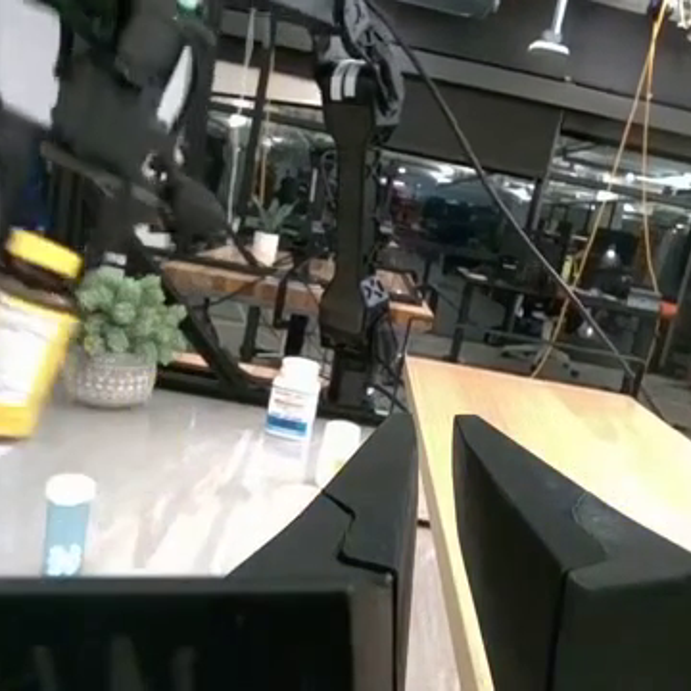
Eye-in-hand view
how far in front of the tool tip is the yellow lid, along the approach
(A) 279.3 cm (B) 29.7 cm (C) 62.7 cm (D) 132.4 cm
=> B
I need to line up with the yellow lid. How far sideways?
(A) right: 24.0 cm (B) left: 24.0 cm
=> B
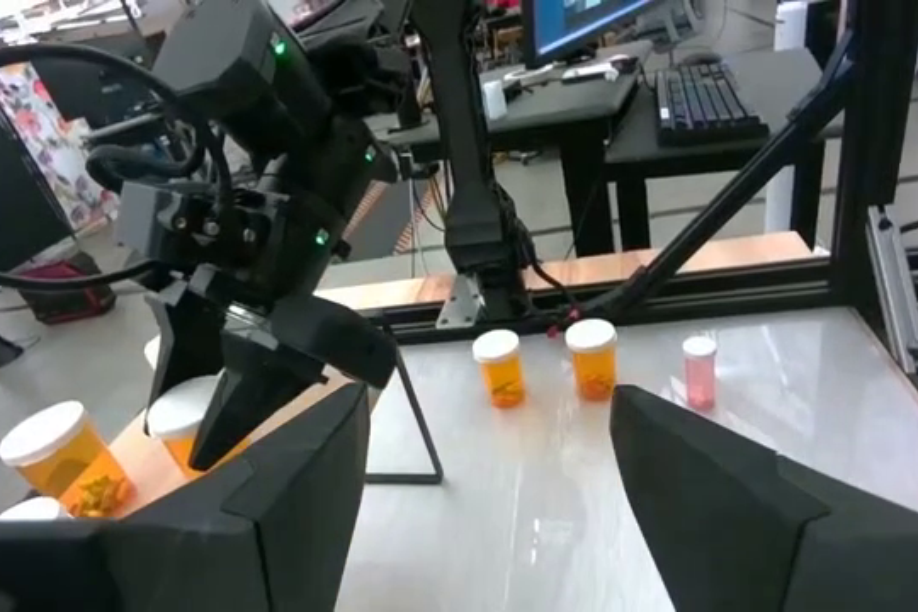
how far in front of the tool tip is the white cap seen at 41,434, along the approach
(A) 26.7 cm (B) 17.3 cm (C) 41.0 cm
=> B
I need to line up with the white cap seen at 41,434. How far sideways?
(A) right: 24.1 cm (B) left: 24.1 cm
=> B
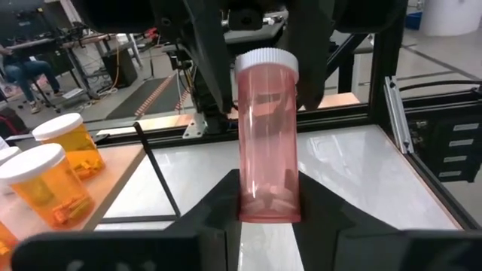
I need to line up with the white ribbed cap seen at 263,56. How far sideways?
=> Left: 0.2 cm.
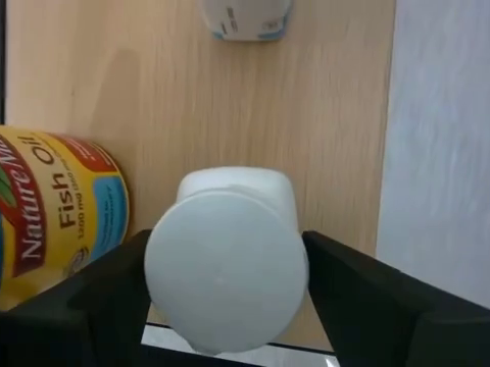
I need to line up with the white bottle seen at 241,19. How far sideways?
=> Right: 0.8 cm.
